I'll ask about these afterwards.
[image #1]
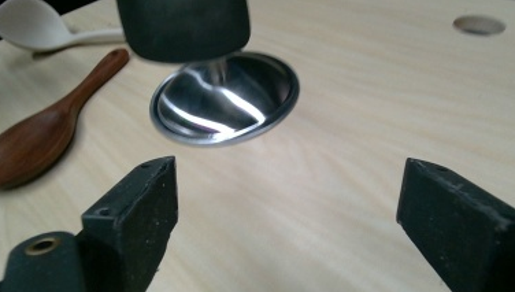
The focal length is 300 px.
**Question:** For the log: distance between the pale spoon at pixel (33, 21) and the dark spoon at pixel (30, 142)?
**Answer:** 229 millimetres

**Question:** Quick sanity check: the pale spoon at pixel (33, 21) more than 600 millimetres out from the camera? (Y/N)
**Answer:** N

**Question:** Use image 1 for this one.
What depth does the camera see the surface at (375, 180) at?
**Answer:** 208 millimetres

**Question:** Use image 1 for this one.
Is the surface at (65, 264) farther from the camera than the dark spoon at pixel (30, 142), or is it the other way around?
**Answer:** the dark spoon at pixel (30, 142)

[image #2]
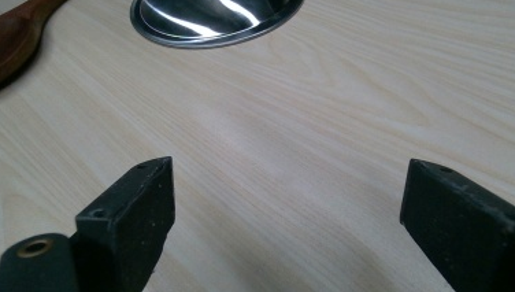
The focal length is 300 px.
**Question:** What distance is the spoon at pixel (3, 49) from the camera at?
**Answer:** 219 millimetres

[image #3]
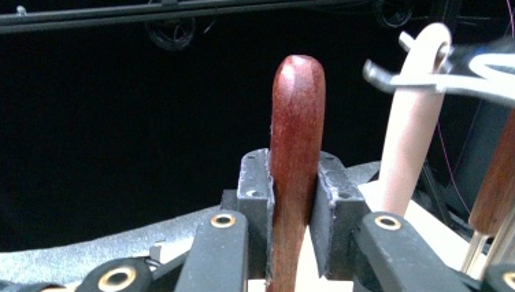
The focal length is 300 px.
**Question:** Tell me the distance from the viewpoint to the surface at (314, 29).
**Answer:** 1069 millimetres

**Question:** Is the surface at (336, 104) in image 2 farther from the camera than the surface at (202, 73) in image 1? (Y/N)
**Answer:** N

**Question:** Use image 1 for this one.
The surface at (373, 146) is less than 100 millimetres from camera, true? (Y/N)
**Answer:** N

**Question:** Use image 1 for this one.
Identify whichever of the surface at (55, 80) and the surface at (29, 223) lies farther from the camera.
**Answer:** the surface at (55, 80)

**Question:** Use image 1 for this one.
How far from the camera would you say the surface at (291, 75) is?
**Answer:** 299 millimetres

